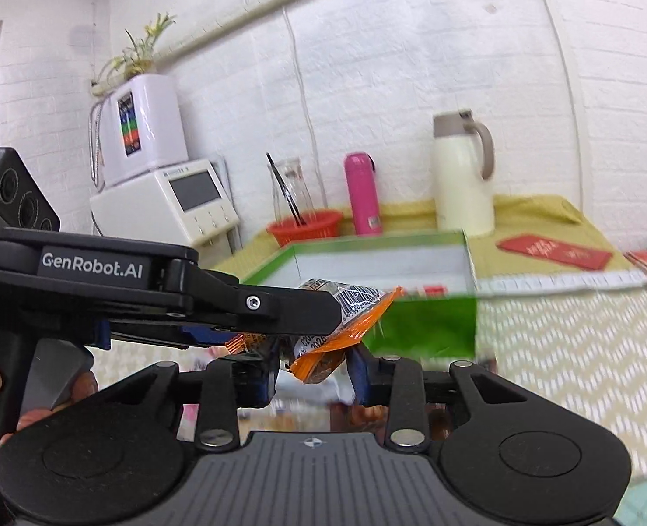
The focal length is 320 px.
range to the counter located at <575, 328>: 0.264 m
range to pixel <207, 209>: 0.832 m
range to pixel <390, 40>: 0.630 m
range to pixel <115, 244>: 0.063 m
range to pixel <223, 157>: 0.902 m
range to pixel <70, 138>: 0.838 m
